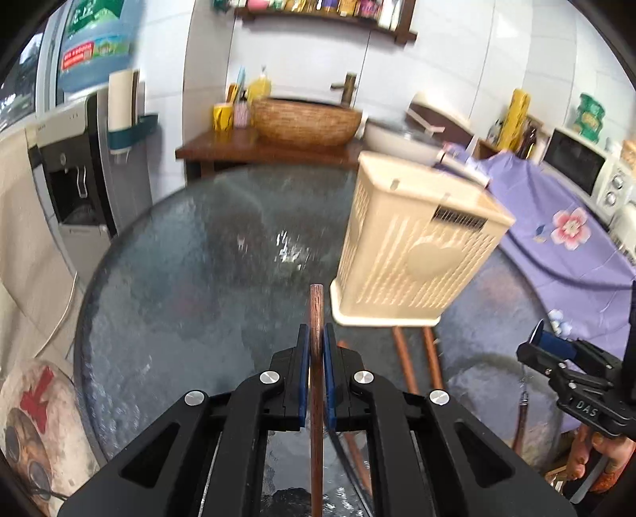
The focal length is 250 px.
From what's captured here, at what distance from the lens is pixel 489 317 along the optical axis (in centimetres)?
29.1

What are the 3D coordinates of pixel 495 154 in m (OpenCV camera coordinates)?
(0.815, -0.517, 0.811)

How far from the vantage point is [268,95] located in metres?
0.852

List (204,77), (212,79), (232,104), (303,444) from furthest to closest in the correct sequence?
(232,104) > (212,79) > (204,77) > (303,444)

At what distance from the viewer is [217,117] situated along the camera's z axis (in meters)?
0.773

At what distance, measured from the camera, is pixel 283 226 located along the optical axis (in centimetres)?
36.6

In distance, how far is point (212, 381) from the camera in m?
0.181

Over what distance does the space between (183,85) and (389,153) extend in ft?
2.284

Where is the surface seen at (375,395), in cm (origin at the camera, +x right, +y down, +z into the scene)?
(1.7, 3.8, 6.4)

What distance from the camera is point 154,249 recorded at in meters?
0.284

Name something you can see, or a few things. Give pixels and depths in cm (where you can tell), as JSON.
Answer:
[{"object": "woven basin", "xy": [306, 123], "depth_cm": 61.0}, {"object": "cream perforated utensil basket", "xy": [417, 247], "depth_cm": 18.1}, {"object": "round glass table", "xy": [179, 278]}, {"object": "brown wooden chopstick", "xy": [317, 306], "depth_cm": 13.4}, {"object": "water dispenser", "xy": [75, 170]}]

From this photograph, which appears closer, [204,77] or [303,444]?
[303,444]

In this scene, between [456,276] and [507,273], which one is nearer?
[456,276]

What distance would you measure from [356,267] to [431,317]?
0.427 ft

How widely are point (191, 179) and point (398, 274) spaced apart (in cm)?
82.9

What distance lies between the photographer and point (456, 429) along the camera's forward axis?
0.048 metres

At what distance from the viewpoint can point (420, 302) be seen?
0.235m

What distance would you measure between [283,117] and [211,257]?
52.2 cm
